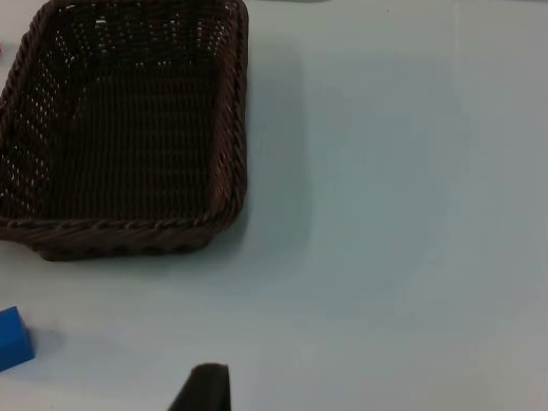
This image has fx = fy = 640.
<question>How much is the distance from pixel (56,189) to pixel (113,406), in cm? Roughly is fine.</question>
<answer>20</answer>
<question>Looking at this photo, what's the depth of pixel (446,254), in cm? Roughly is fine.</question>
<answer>49</answer>
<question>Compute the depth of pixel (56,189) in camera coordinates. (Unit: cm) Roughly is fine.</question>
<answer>52</answer>
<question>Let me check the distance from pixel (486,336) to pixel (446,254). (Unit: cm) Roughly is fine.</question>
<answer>7</answer>
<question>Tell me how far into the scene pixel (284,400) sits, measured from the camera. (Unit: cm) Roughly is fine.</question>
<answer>41</answer>
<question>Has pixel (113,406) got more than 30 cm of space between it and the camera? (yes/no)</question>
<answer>yes</answer>
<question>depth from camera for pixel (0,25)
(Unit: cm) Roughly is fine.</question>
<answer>70</answer>
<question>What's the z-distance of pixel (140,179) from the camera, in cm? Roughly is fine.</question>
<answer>53</answer>
